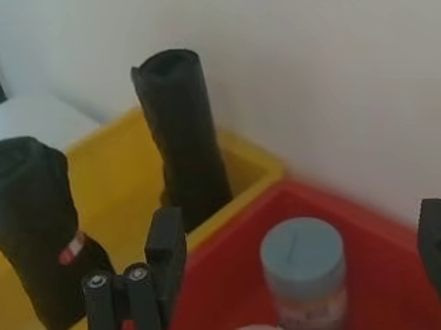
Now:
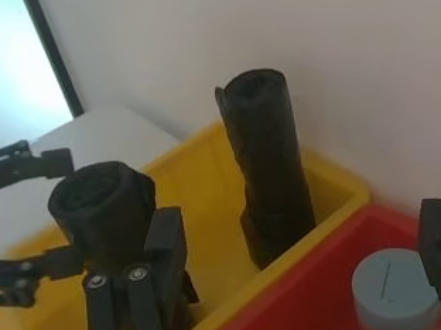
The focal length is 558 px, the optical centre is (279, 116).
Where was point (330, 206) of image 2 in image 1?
[245, 182]
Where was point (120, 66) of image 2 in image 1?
[43, 52]
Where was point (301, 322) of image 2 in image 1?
[216, 292]
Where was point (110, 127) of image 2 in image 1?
[33, 114]
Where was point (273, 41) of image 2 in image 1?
[190, 23]
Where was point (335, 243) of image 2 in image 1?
[248, 216]
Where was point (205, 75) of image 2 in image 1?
[127, 59]
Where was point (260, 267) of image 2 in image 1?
hidden
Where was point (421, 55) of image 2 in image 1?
[325, 34]
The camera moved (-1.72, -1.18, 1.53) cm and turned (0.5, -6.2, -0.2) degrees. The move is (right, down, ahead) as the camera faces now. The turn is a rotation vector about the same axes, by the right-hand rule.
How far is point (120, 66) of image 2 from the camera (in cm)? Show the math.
Match in image 1: (43, 52)
Lens distortion: small
Corrected for the turn = (43, 52) rotated by (-0.5, 6.2, 0.2) degrees = (112, 59)
Shift in x = 112 − 120 = -8 px, too small to triangulate
Depth by eye ≈ 68.1 cm
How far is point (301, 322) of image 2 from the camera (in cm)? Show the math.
Match in image 1: (216, 292)
Lens distortion: small
Corrected for the turn = (216, 292) rotated by (-0.5, 6.2, 0.2) degrees = (276, 296)
Shift in y = 296 − 322 = -26 px
Pixels from centre = 296 − 116 = 180 px
Depth = (focal length × move down − pixels from centre × move ahead) ÷ shift = (558 × (-1.18) − 180 × 1.53) ÷ (-26) = (-658.44 − 275.4) ÷ (-26) = -933.84 ÷ (-26) = 35.9 cm
